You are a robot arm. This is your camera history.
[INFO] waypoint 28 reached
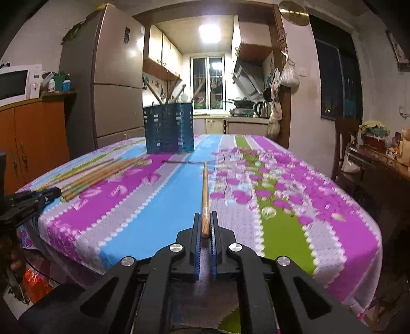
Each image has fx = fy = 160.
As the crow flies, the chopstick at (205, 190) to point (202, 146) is 33 cm.
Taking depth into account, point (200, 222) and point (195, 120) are 308 cm apart.
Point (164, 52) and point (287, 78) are 195 cm apart.
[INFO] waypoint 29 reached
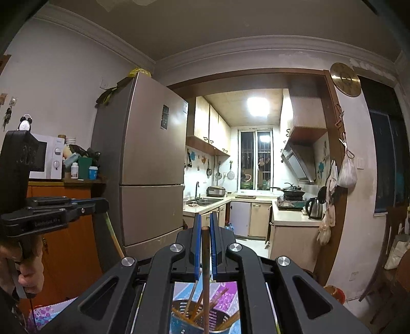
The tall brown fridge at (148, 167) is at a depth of 91 cm.
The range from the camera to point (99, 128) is 98 cm.
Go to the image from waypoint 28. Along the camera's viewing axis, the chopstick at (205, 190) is 19 cm out.
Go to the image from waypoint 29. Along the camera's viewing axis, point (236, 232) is 286 cm out.
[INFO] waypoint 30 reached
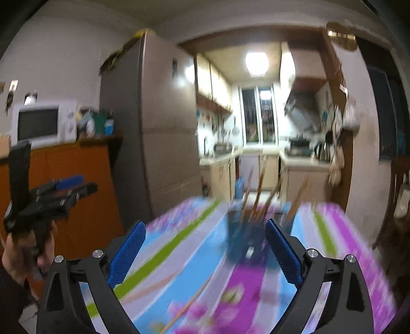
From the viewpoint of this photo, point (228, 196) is 237 cm away.
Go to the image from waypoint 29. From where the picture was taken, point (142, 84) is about 81 cm away.
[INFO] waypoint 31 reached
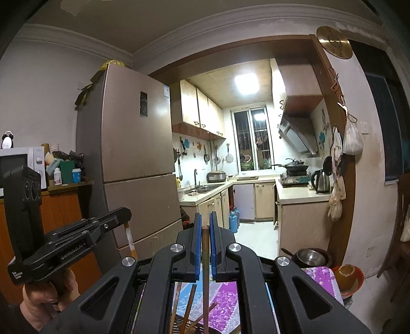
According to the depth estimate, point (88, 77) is 97 cm from the camera.
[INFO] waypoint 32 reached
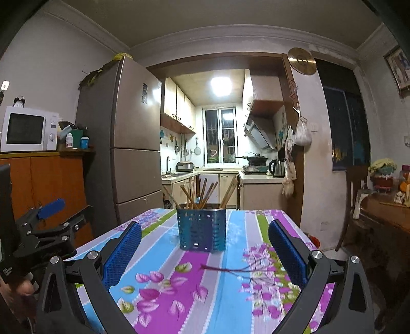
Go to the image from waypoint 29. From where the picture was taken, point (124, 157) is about 76 cm away.
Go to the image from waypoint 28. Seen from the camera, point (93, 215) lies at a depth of 15 cm.
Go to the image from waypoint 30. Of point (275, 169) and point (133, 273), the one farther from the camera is point (275, 169).
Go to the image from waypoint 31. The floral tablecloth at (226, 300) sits 36 cm from the camera.
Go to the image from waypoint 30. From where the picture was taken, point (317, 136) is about 173 cm away.
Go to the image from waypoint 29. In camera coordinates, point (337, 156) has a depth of 92 cm.
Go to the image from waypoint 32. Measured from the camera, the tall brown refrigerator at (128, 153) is 96 cm away.
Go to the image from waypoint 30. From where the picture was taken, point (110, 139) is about 80 cm away.
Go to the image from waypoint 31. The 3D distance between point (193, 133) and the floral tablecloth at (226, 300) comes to 232 cm.
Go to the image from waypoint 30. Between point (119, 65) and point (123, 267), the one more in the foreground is point (123, 267).
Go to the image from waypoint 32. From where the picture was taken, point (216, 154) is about 370 cm away.
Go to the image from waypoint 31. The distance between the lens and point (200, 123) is 213 cm.
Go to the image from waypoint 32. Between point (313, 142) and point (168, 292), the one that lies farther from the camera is point (313, 142).
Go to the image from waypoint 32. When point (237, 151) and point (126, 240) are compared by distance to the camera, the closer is point (126, 240).
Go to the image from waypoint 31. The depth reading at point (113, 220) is 15 cm.
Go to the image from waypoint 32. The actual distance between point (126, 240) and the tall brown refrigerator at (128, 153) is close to 100 cm.
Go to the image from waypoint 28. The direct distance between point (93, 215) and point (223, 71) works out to 376 cm.
